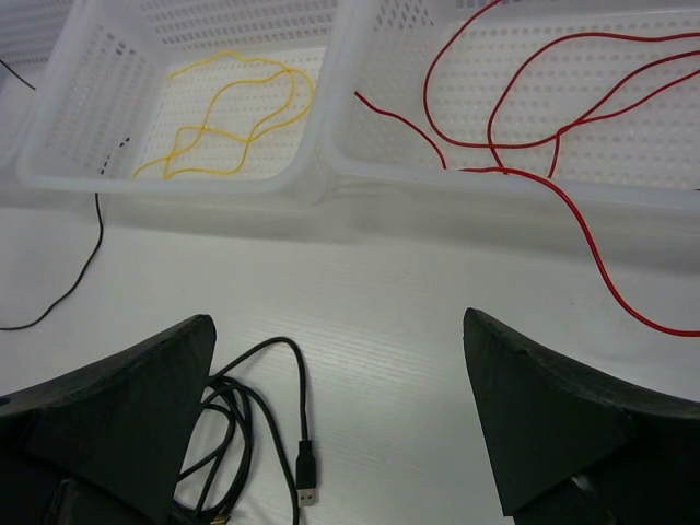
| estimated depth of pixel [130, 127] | 52.7 cm |
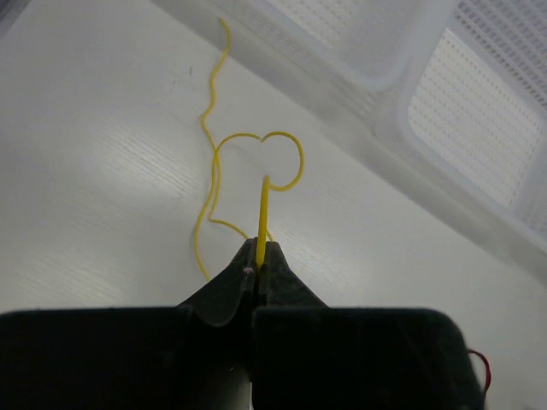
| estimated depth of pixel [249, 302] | 8.2 cm |
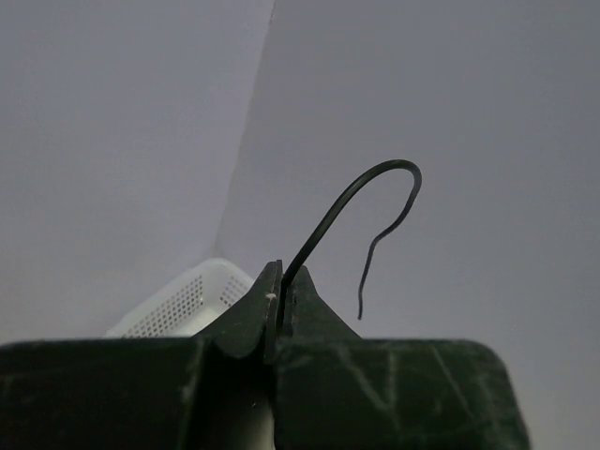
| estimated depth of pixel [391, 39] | 36.4 cm |
